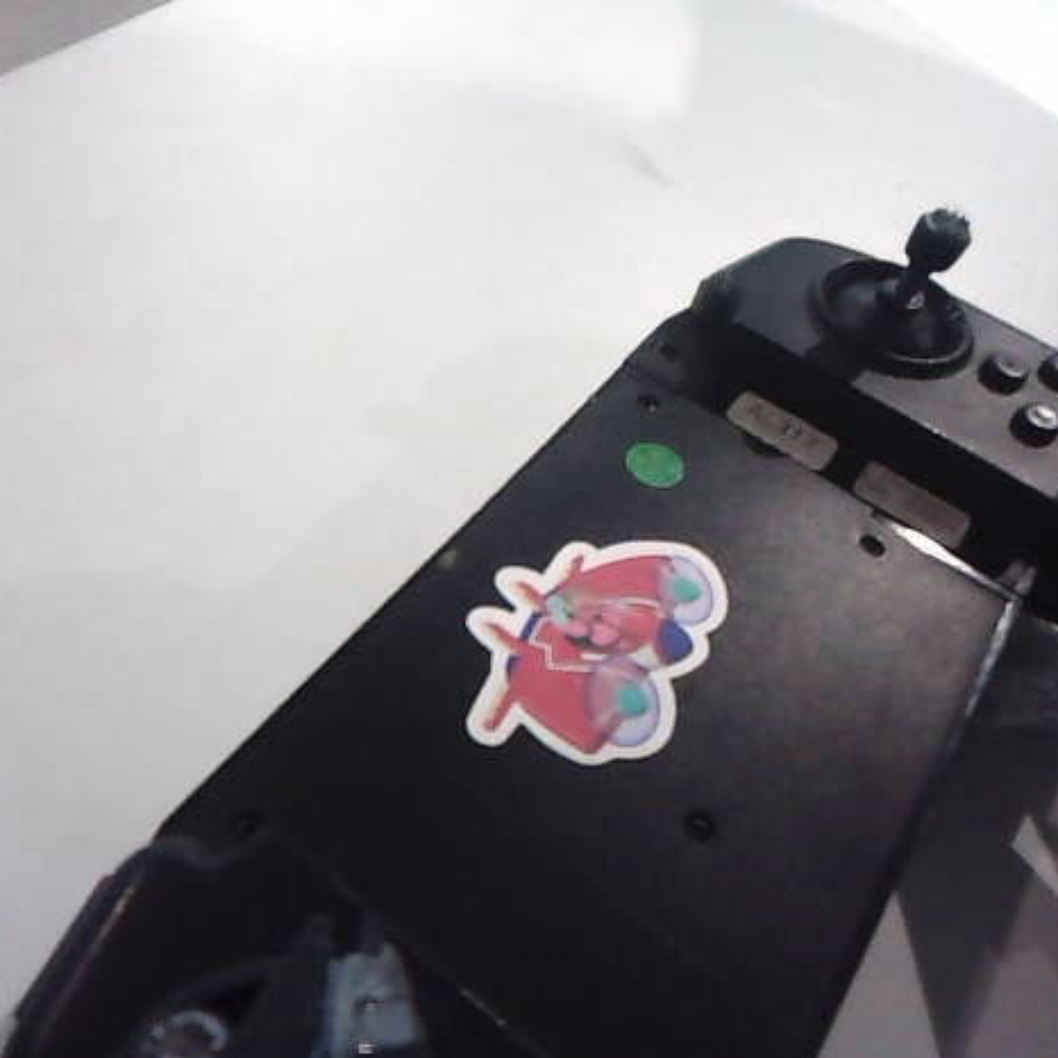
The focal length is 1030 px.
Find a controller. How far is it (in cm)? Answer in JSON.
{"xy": [573, 827], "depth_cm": 14.0}
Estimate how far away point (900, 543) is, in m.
0.181
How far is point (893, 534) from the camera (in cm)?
18.2
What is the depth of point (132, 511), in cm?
18.3
